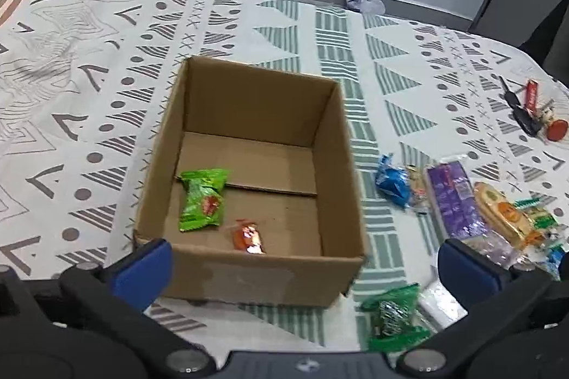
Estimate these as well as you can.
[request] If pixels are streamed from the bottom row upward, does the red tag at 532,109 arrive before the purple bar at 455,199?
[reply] no
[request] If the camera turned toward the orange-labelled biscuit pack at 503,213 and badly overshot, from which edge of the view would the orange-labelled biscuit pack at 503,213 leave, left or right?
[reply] left
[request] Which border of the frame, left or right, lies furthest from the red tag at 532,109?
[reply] left
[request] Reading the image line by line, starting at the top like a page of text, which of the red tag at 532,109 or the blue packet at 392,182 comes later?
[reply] the blue packet
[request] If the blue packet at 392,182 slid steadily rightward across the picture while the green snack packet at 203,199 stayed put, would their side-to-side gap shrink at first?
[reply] no
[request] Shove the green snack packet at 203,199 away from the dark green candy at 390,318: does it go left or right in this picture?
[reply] left
